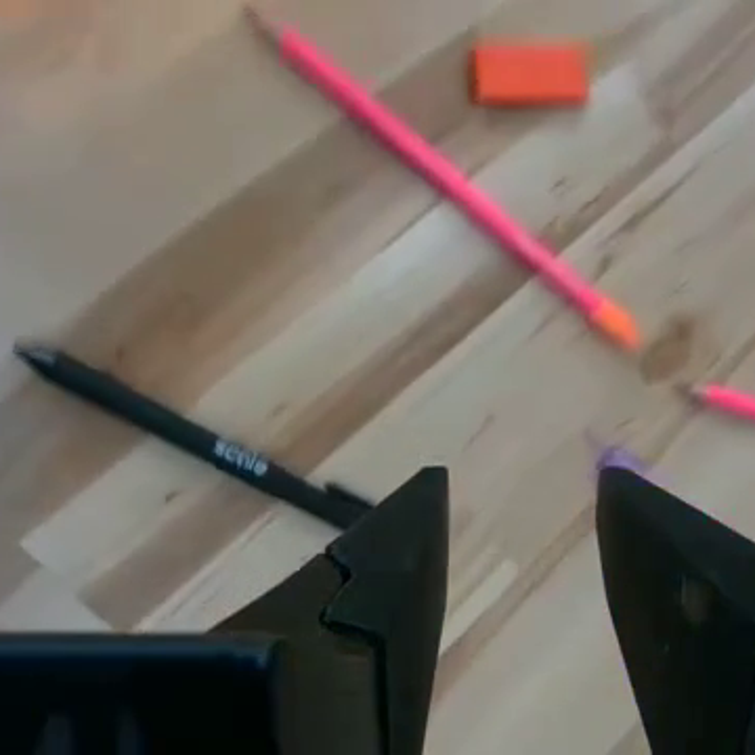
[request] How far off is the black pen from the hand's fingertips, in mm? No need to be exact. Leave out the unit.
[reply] 148
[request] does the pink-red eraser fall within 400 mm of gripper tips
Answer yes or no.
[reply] yes
